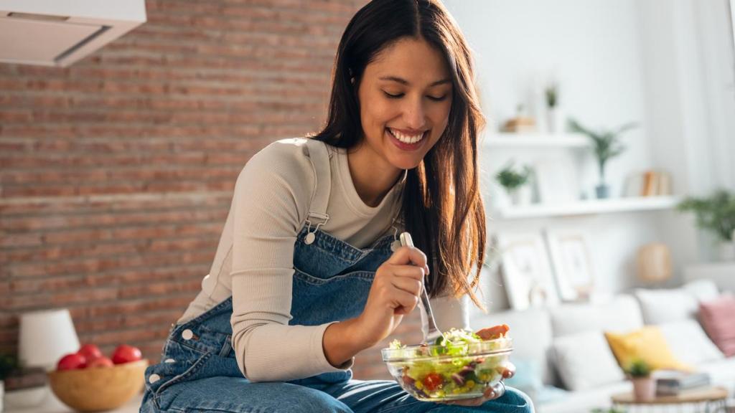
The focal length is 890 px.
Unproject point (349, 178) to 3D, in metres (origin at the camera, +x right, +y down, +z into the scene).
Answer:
(-0.03, -0.05, 1.68)

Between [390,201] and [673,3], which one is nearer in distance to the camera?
[390,201]

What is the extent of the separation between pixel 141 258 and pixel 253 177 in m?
3.06

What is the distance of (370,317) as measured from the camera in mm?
1325

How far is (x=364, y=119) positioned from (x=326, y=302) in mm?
367

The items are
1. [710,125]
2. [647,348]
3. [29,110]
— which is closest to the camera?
[29,110]

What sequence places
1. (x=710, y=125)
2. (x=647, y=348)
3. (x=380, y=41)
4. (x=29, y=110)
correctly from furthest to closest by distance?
(x=710, y=125)
(x=647, y=348)
(x=29, y=110)
(x=380, y=41)

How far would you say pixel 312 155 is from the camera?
165 cm

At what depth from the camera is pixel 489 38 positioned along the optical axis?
20.3ft

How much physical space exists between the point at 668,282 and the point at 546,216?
1449mm

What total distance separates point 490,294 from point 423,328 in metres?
4.52

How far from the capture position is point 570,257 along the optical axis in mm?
6383

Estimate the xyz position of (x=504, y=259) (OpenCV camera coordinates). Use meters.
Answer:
(0.91, 0.35, 5.89)

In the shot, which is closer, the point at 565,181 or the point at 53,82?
the point at 53,82

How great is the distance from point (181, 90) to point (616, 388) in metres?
3.10

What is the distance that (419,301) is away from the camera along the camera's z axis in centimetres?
144

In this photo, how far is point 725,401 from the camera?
494cm

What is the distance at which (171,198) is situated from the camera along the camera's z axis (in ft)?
14.9

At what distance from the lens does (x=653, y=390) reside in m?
4.93

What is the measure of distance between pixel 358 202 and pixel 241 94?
10.7ft

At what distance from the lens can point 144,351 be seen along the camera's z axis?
14.4 ft

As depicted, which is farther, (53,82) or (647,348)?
(647,348)

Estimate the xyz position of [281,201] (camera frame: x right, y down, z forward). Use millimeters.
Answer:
(-150, -8, 1531)
